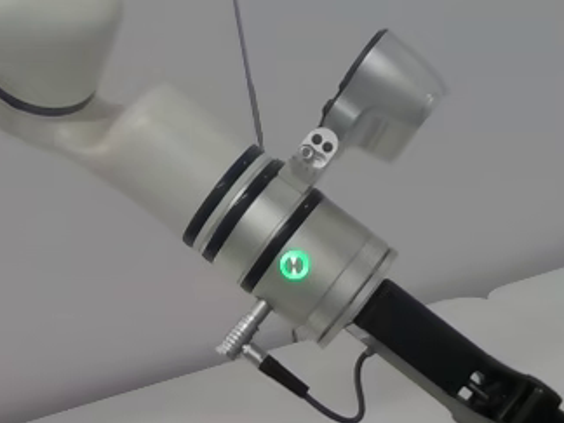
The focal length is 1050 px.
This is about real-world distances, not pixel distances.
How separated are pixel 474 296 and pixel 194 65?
1.077 feet

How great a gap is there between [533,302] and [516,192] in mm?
101

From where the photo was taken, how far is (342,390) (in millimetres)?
799

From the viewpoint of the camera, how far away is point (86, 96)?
0.519 metres

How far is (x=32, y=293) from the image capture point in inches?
32.74

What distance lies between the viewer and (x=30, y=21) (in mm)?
478

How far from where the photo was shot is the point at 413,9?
0.872m

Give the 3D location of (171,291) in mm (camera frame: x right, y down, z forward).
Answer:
(-91, 66, 866)

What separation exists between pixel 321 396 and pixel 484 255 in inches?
9.43

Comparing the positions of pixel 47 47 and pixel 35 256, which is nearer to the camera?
pixel 47 47

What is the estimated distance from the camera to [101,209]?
831 millimetres

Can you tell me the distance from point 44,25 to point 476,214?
54.4 centimetres

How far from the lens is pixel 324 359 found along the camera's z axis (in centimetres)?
86.2

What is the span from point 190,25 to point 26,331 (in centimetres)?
27.6

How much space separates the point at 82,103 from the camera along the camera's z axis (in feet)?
1.706

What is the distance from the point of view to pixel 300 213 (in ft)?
1.701

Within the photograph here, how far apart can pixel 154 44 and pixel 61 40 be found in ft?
1.088

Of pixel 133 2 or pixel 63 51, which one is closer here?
pixel 63 51

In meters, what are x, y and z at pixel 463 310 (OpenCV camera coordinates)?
(0.156, 0.086, 0.913)

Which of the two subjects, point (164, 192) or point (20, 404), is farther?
point (20, 404)

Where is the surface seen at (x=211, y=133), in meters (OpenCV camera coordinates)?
(-0.036, -0.040, 0.534)
